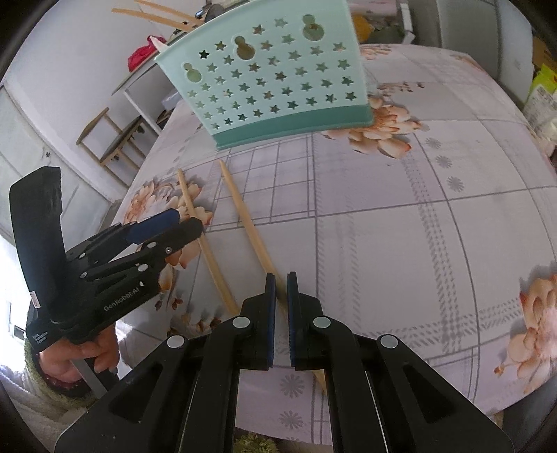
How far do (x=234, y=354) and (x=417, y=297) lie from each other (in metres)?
0.099

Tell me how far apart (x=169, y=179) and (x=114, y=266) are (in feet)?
0.610

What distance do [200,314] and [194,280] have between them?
0.030m

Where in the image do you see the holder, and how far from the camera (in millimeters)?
(272,73), 151 millimeters

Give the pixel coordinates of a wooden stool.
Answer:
(115, 139)

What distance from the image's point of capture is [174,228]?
147 mm

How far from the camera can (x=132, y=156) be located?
1449 mm

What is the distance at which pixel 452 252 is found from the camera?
0.337ft

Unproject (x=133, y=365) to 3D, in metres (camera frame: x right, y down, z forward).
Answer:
(-0.144, 0.129, 0.133)

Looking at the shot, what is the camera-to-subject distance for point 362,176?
154 millimetres

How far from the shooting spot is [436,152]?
140 mm

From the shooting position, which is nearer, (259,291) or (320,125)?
(259,291)

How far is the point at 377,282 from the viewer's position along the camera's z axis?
11.3cm

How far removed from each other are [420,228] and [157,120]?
222.3 cm

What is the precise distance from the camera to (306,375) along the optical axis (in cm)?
9.9

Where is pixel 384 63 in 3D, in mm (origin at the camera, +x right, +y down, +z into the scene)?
(165, -274, 246)

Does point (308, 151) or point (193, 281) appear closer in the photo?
point (193, 281)

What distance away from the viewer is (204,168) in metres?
0.235

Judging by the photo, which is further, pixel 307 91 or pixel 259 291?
pixel 307 91
